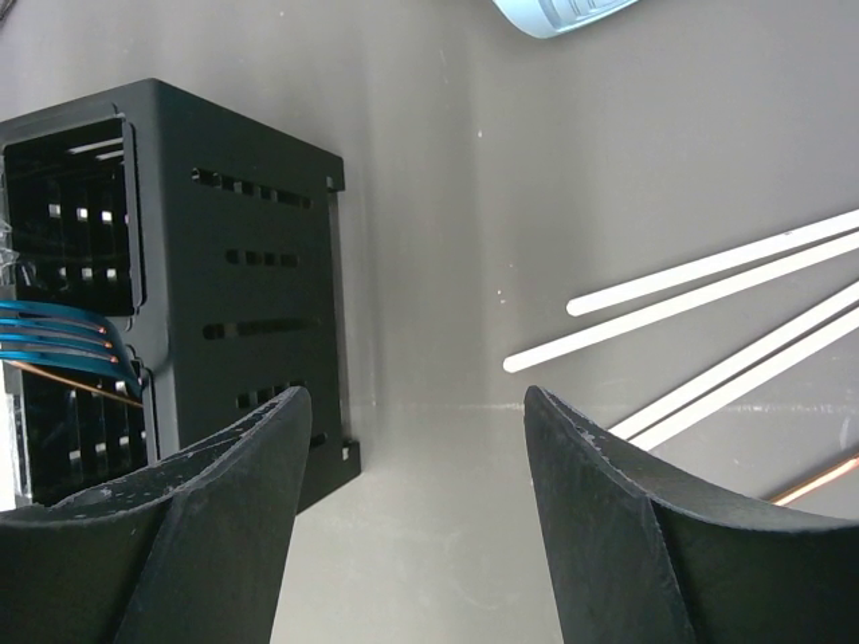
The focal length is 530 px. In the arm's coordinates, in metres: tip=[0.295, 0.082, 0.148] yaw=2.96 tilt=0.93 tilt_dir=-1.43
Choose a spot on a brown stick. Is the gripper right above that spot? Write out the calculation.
Brown stick: pixel (820, 478)
Going straight down, the gripper lands at: (521, 362)
Error right in the picture ≈ 0.132 m
Error up in the picture ≈ -0.046 m
Picture right, in the arm's axes = (cos(yaw), sin(yaw)) = (cos(2.96), sin(2.96)) = (-0.984, 0.181)
Picture up, in the arm's axes = (-sin(yaw), cos(yaw)) = (-0.181, -0.984)
Move = error right · picture right + error up · picture up = 0.132 · (-0.984, 0.181) + (-0.046) · (-0.181, -0.984) = (-0.122, 0.069) m
Goal = tip + move = (0.295, 0.082) + (-0.122, 0.069) = (0.173, 0.151) m
Length of the move = √((-0.122)² + 0.069²) = 0.140 m
Lined up (within 0.02 m)? 0.140 ≥ 0.02, so no
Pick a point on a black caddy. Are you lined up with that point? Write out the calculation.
Black caddy: pixel (243, 256)
Going straight down, the gripper lands at: (521, 362)
Error right in the picture ≈ -0.103 m
Error up in the picture ≈ 0.049 m
Picture right, in the arm's axes = (cos(yaw), sin(yaw)) = (cos(2.96), sin(2.96)) = (-0.984, 0.181)
Picture up, in the arm's axes = (-sin(yaw), cos(yaw)) = (-0.181, -0.984)
Move = error right · picture right + error up · picture up = -0.103 · (-0.984, 0.181) + 0.049 · (-0.181, -0.984) = (0.092, -0.067) m
Goal = tip + move = (0.295, 0.082) + (0.092, -0.067) = (0.387, 0.015) m
Length of the move = √(0.092² + (-0.067)²) = 0.114 m
Lined up (within 0.02 m)? 0.114 ≥ 0.02, so no
